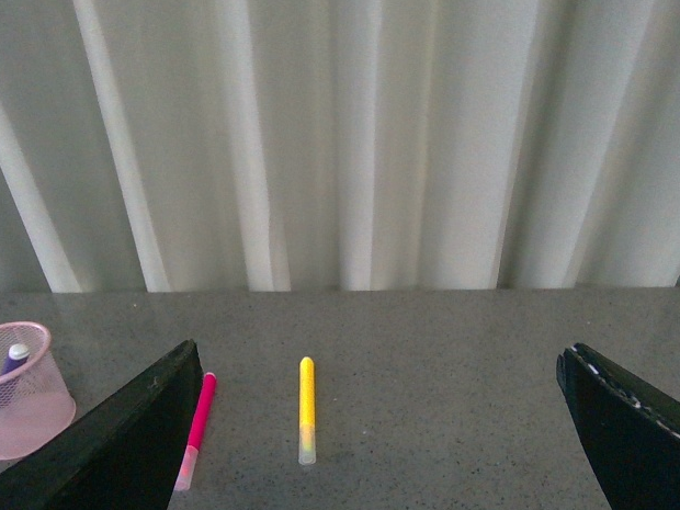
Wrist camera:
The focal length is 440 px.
extra camera distance the point at column 410, row 479 compared to the point at column 620, row 382: 299 millimeters.
the point at column 533, row 378 distance from viewpoint: 485 millimeters.
depth at the point at column 112, row 112: 510 millimeters.
est. distance the point at column 372, row 189 to the point at column 533, row 378: 295 millimeters.
camera depth of the point at column 0, row 299: 638 millimeters.
measured distance the point at column 542, row 378 to the point at column 0, row 299: 749 millimeters.
